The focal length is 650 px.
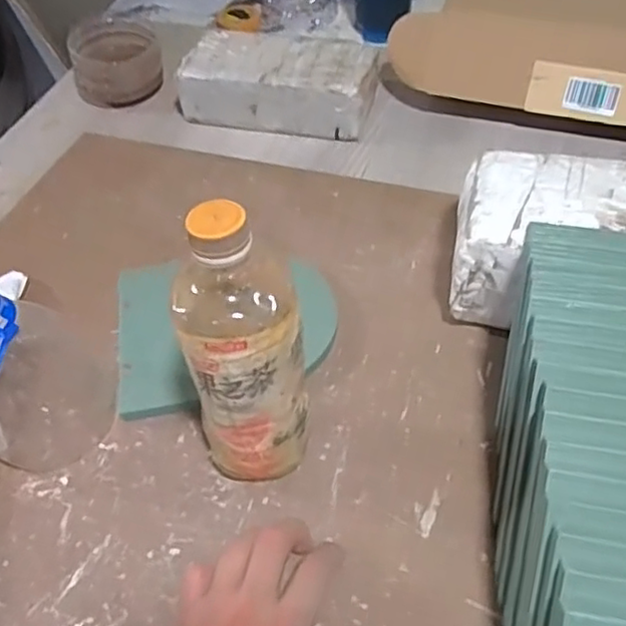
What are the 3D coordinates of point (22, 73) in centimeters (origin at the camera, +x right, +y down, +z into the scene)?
(-64.6, -53.2, 144.4)

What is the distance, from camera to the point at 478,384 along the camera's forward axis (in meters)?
0.486

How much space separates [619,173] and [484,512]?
26.3 cm

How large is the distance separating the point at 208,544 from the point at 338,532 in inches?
3.30

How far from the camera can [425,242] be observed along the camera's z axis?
587 millimetres

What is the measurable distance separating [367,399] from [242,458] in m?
0.118

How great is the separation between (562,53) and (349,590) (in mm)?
553

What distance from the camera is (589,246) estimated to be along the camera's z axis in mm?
415

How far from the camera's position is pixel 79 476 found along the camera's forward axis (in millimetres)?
450

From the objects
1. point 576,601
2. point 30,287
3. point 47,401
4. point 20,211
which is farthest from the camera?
point 20,211

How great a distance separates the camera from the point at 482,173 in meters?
0.493

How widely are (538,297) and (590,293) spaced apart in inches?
1.26

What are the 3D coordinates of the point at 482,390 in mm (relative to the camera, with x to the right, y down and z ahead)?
(126, 58, 482)

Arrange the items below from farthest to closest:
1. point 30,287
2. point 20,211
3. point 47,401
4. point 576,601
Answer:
1. point 20,211
2. point 30,287
3. point 47,401
4. point 576,601

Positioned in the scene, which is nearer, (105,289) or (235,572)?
(235,572)

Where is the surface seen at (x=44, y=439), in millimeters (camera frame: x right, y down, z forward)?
(-193, 91, 467)

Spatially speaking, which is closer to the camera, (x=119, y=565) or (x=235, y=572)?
(x=235, y=572)

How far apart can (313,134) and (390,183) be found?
0.106 m

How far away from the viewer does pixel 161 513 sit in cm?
42.9

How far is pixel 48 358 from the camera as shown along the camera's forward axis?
1.720ft

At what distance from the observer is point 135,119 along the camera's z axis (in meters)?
0.744

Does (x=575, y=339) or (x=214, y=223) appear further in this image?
(x=575, y=339)

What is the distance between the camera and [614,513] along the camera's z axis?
11.89 inches
